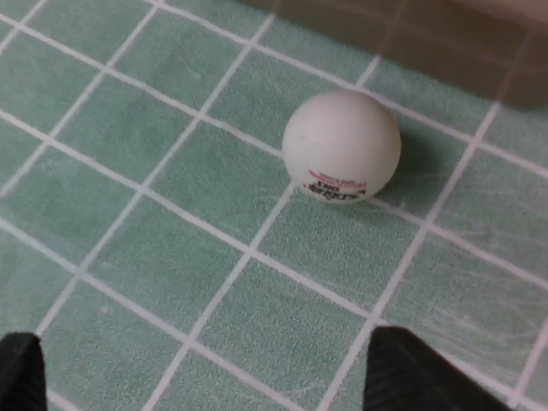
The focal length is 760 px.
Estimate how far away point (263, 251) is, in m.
0.275
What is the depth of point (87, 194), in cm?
29.5
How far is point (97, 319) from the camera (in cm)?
27.0
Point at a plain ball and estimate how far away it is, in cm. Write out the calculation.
Pixel: (342, 135)
Edge pixels: (282, 147), (400, 147)
Span in pixels = 400 - 282 = 118 px
Real span ~ 3.9 cm
Distance = focal length * real span / span in pixels = 760 * 3.9 / 118 = 25.1 cm
